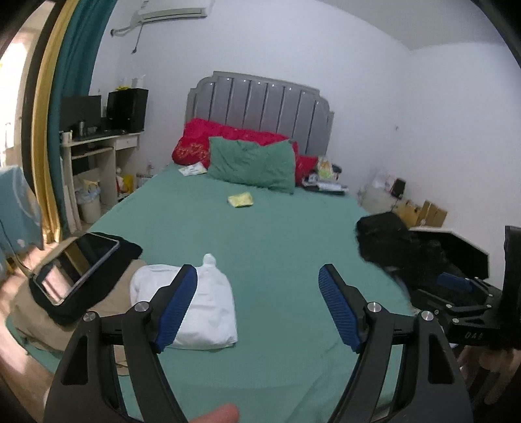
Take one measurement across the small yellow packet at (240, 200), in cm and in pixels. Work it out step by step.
Actual span ≈ 12.3 cm
Edges: (229, 203), (252, 198)
Span in pixels = √((252 - 229)² + (203 - 198)²) = 24 px
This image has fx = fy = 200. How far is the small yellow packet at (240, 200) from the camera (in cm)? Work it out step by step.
Depth = focal length × actual span / span in pixels = 200 × 12.3 / 24 = 102.5 cm
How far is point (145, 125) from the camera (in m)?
1.736
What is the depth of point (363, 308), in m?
0.079
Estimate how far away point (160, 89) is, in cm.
158.8
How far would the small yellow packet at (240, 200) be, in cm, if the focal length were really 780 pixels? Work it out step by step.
Depth = focal length × actual span / span in pixels = 780 × 12.3 / 24 = 399.8 cm
